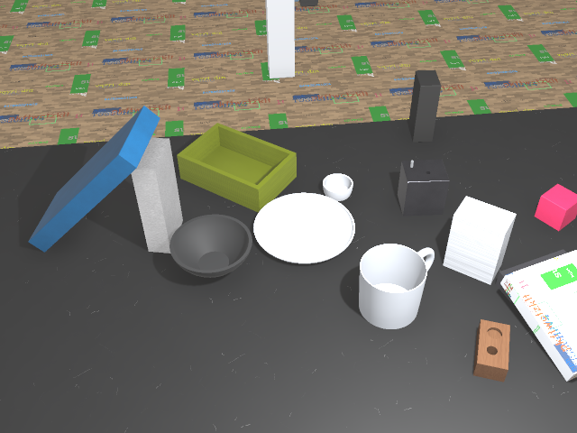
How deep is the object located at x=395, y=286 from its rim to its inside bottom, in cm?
roughly 7.2 centimeters
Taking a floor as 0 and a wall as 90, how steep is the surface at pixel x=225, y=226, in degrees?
roughly 60 deg
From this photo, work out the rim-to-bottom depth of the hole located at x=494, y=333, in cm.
roughly 0.5 centimeters
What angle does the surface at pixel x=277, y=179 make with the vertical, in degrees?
roughly 1 deg
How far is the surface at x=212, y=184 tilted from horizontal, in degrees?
roughly 90 deg
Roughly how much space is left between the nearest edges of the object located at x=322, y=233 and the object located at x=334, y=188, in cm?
roughly 0.5 centimeters
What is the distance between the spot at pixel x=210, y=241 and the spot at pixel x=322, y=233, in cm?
roughly 16.2 centimeters
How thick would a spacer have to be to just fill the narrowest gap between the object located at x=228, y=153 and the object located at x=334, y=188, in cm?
roughly 5.2 centimeters
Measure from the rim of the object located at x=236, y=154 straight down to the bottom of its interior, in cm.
roughly 4.0 centimeters
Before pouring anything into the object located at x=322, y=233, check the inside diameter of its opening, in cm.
roughly 14.2 centimeters
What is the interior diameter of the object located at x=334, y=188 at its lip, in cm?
roughly 4.2 centimeters
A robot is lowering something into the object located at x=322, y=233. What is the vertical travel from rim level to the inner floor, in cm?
roughly 0.9 centimeters
